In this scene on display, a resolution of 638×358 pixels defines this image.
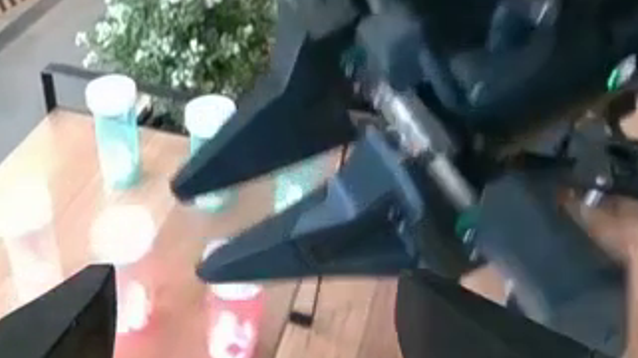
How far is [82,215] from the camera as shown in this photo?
1.132 feet

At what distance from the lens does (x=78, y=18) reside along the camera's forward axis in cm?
249.5

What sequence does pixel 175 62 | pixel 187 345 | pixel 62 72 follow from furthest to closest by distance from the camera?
pixel 175 62
pixel 62 72
pixel 187 345

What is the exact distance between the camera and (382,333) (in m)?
0.492

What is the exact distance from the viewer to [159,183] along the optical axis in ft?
1.220

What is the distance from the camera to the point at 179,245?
1.105ft

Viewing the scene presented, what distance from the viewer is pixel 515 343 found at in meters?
0.082

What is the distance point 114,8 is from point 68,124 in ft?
0.456

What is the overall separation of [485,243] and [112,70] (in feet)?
1.242

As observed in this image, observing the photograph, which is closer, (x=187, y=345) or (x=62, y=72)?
(x=187, y=345)

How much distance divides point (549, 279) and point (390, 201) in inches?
2.06

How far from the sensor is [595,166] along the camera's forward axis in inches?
24.76

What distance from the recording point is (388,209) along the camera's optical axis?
0.222 meters

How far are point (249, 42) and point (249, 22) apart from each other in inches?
0.61

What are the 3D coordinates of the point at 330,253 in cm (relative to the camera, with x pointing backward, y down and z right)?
(-22.5, 2.6, 0.3)

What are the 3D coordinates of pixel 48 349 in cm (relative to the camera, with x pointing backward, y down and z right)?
(-6.8, 1.9, -3.0)

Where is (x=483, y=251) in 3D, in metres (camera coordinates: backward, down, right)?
(-0.215, 0.023, 0.051)

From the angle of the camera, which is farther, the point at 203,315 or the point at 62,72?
the point at 62,72

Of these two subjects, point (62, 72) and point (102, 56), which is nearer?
point (62, 72)

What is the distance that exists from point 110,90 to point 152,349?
0.140m

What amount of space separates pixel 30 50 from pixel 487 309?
250.1cm

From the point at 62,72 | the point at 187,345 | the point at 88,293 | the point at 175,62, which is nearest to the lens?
the point at 88,293

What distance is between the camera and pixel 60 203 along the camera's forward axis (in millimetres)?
350
